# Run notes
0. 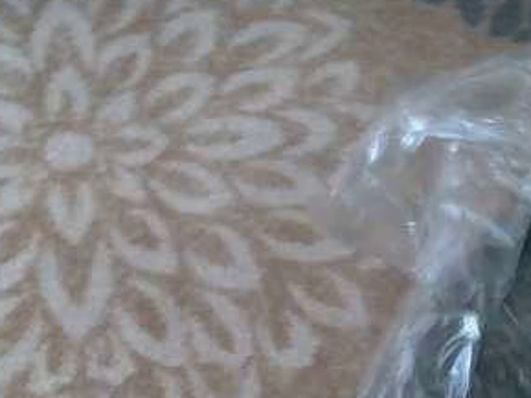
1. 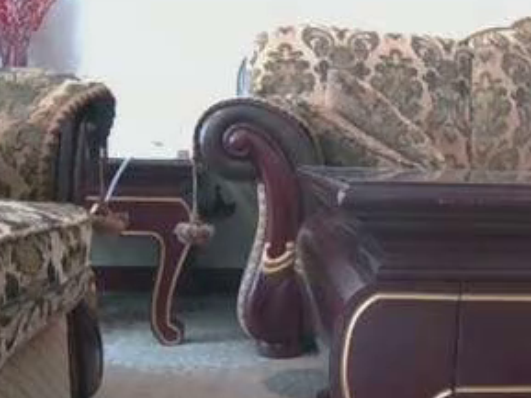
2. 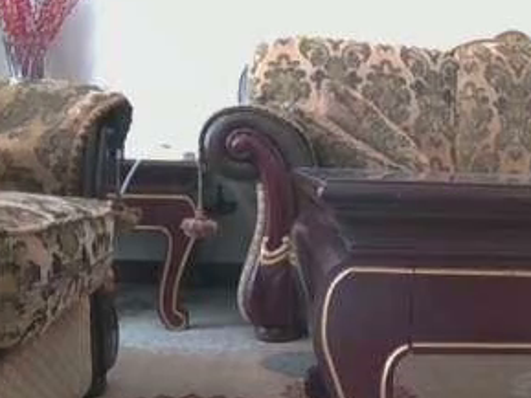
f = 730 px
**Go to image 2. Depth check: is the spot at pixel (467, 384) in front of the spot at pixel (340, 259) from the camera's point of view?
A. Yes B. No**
B. No

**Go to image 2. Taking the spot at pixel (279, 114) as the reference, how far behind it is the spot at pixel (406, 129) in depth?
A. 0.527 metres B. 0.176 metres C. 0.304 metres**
A. 0.527 metres

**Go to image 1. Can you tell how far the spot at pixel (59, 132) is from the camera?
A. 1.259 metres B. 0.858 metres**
A. 1.259 metres

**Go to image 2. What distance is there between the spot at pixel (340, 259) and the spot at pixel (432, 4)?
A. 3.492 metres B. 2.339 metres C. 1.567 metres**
B. 2.339 metres

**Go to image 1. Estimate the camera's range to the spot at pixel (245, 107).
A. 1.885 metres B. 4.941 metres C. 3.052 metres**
A. 1.885 metres

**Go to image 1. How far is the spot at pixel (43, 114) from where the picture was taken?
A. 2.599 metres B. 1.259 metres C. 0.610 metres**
B. 1.259 metres

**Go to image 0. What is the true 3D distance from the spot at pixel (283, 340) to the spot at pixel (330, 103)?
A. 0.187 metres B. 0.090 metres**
A. 0.187 metres

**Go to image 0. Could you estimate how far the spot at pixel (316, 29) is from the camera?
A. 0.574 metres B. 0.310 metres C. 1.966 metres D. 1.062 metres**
A. 0.574 metres

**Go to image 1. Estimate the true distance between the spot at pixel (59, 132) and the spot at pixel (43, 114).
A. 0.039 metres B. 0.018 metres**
A. 0.039 metres

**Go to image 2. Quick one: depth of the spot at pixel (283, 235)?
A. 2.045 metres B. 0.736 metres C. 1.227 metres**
A. 2.045 metres

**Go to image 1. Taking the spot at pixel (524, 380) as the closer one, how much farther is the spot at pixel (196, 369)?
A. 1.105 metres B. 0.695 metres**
A. 1.105 metres

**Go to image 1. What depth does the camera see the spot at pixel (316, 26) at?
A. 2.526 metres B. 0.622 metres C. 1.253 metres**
A. 2.526 metres

